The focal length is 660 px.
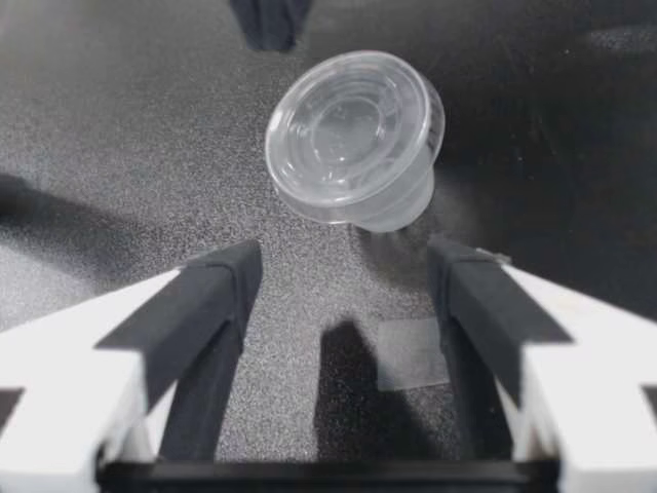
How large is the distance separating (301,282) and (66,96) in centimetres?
15.1

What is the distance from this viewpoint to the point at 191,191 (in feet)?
0.718

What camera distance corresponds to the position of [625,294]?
0.150 metres

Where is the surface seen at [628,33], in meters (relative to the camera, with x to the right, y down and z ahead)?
(0.082, -0.061, 0.177)

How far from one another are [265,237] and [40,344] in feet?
0.416

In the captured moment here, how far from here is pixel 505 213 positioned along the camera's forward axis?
0.170 m

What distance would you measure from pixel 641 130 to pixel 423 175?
0.057m

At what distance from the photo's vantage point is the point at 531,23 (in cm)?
19.2

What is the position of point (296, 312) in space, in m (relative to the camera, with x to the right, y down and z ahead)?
(-0.008, 0.016, 0.183)

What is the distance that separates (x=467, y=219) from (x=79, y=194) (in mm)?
146

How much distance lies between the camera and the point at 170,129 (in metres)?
0.236

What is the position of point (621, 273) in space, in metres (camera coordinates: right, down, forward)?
(0.069, 0.004, 0.152)

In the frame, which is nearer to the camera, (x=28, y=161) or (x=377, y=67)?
(x=377, y=67)

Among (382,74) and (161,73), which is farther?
(161,73)

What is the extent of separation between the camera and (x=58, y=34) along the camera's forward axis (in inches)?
11.65

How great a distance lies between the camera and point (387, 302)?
0.568 feet

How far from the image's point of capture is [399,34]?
21.2cm

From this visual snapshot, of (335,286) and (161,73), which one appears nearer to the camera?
(335,286)

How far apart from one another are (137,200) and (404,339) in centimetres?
11.3

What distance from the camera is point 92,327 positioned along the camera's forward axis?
78mm

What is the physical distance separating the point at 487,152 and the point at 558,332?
114 millimetres
